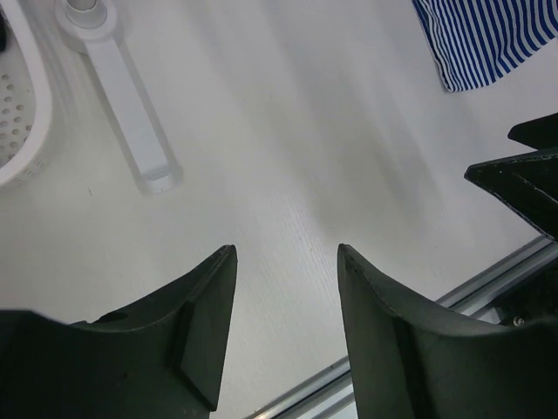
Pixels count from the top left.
Camera-wise, the point at x=202, y=389 or the point at x=482, y=278, which is closer?
the point at x=202, y=389
camera to the point at x=377, y=60 distance pls
[centimetres] Roughly is fine. Don't use digits.
forty-four centimetres
i need the depth for the point at x=291, y=381
[centimetres] Roughly is fine. Don't use digits.
thirty-seven centimetres
Is the point at x=435, y=57 at less than 83 centimetres from the camera?
yes
